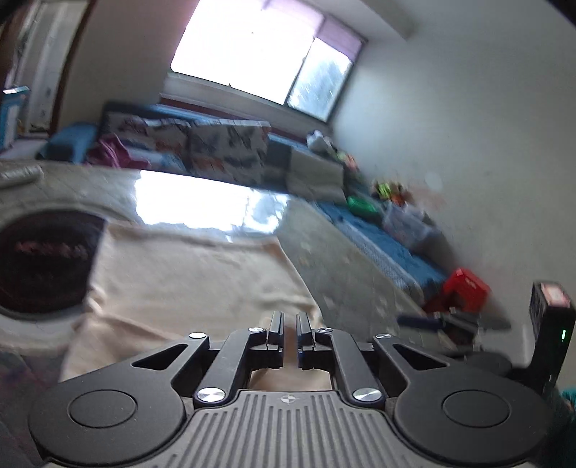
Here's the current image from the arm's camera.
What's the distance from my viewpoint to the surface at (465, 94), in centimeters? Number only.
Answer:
163.9
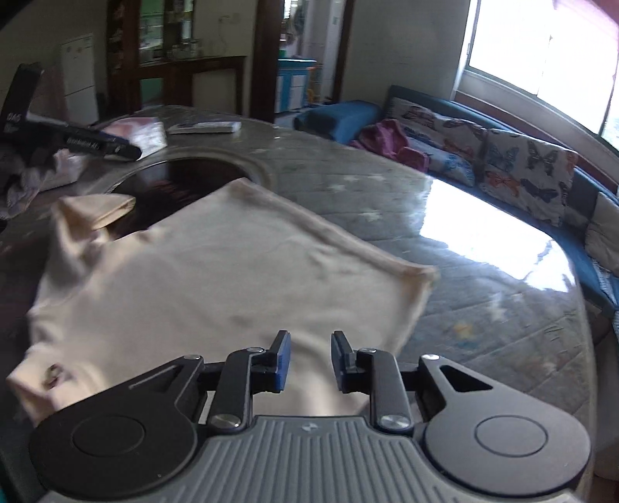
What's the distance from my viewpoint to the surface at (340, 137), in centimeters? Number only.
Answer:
123.6
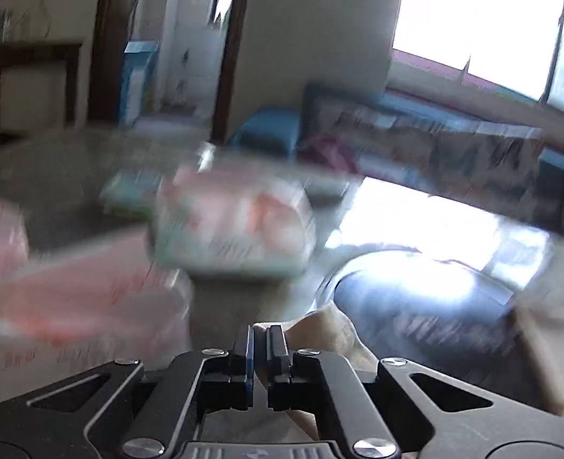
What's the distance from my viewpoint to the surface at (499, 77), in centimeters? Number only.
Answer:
240.5
